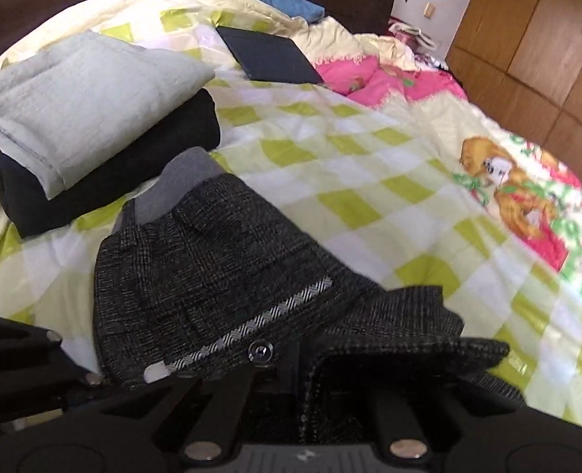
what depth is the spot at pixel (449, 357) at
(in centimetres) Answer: About 8.3 centimetres
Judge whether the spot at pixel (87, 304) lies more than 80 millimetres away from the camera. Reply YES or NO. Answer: YES
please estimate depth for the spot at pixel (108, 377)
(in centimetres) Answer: About 16.8 centimetres
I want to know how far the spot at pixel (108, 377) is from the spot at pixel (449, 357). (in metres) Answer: About 0.175 metres
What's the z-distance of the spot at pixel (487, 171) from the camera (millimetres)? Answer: About 632 millimetres
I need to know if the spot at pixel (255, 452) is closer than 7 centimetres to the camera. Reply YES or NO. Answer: YES
